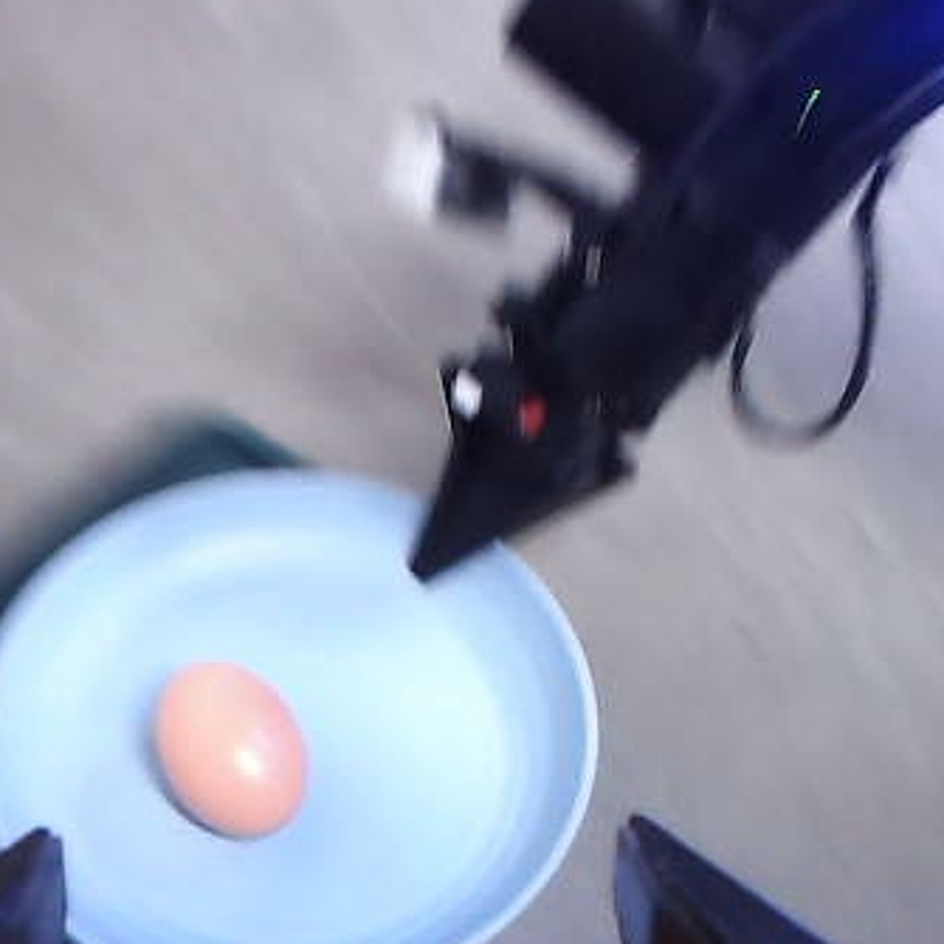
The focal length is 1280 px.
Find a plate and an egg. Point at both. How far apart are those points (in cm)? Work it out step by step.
Plate: at (441, 697), depth ≈ 44.8 cm
Egg: at (226, 731), depth ≈ 40.7 cm
Offset in the image plane ≈ 7.1 cm
Depth offset = 44.8 − 40.7 = 4.1 cm
Total distance = √(offset in the image plane² + depth offset²) = √(7.1² + 4.1²) = 8.2 cm
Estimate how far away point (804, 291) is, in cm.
68.4
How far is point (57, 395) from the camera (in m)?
0.613
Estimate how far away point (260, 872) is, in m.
0.403
